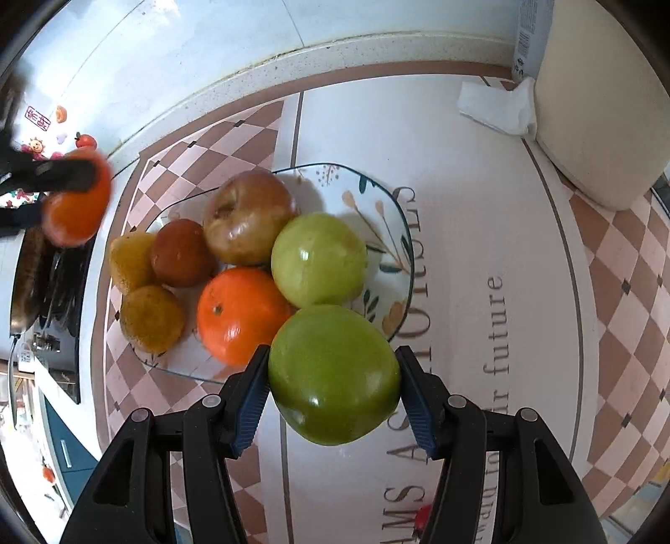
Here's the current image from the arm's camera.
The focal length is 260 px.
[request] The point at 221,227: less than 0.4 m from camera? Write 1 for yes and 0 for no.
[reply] 1
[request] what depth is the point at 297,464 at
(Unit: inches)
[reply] Its depth is about 6.1 in.
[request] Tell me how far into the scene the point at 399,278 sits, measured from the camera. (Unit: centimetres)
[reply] 14.6 cm, roughly.
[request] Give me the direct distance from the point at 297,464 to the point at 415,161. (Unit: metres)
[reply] That's roughly 0.255 m.
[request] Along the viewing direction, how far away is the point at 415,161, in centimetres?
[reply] Looks like 19.0 cm.
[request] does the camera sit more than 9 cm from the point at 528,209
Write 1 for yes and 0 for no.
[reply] 1
